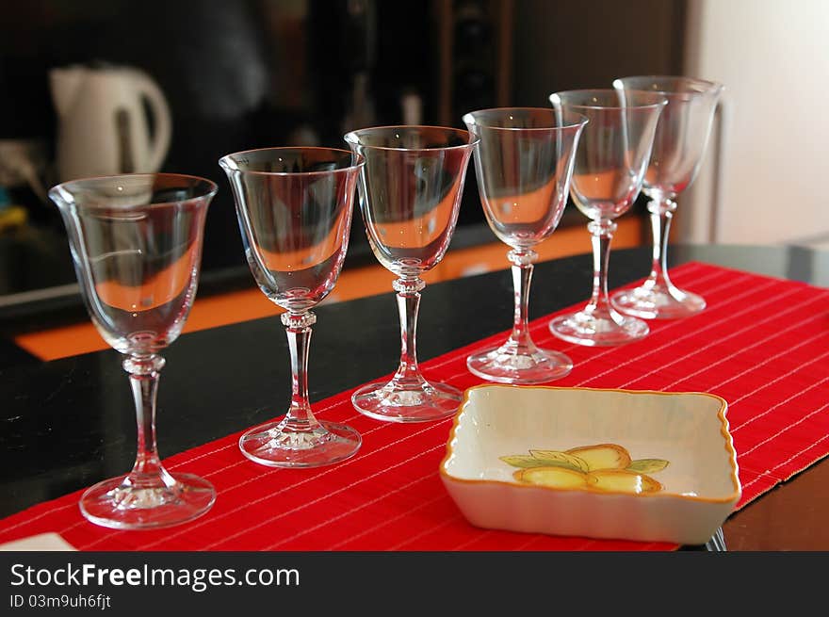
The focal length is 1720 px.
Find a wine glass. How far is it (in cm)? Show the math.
Position in the image: (139, 317)
Edges: (131, 176), (148, 527)
Size in the image = √((148 − 131)² + (527 − 176)²) = 351 px
Actual size ≈ 16.7 cm
Depth = focal length × actual size / size in the image = 1720 × 16.7 / 351 = 81.8 cm
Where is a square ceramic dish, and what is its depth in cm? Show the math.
Position in the image: (593, 462)
Edges: (448, 453), (737, 473)
Size in the image = √((737 − 448)² + (473 − 453)²) = 290 px
Actual size ≈ 14.6 cm
Depth = focal length × actual size / size in the image = 1720 × 14.6 / 290 = 86.6 cm
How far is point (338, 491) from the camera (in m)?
0.858
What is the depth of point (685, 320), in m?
1.156
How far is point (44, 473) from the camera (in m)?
0.883
